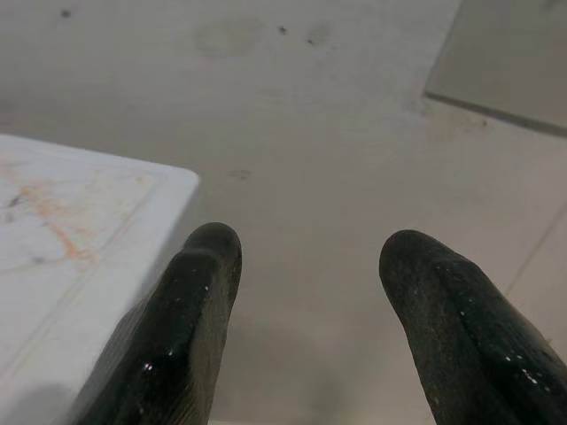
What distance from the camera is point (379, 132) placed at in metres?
0.466

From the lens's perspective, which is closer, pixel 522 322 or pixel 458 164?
pixel 522 322

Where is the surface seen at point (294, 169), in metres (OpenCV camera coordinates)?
(0.008, -0.059, 0.493)

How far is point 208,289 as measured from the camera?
68 millimetres

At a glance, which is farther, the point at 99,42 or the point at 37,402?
the point at 99,42

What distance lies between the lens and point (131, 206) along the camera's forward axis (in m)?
0.341

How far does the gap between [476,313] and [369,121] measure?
1.394 feet

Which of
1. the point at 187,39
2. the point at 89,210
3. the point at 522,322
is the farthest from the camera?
the point at 187,39

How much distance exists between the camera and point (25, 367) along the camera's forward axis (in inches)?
7.62

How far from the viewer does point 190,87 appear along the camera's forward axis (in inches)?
17.61

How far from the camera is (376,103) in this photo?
1.471ft

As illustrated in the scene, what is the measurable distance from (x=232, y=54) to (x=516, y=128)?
36.9 cm

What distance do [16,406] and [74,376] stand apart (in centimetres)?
2.6

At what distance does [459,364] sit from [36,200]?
1.210 feet

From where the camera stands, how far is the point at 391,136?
0.468 metres

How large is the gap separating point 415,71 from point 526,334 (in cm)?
43.0

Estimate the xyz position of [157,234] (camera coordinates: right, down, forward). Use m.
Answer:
(-0.115, 0.019, 0.313)

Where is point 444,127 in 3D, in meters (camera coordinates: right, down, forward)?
(0.200, -0.110, 0.458)

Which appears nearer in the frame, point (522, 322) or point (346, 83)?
point (522, 322)

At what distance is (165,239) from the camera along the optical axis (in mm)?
310

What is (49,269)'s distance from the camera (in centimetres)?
25.6

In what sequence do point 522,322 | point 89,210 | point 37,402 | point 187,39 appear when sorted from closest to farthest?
point 522,322 < point 37,402 < point 89,210 < point 187,39

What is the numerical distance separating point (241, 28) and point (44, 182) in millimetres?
269
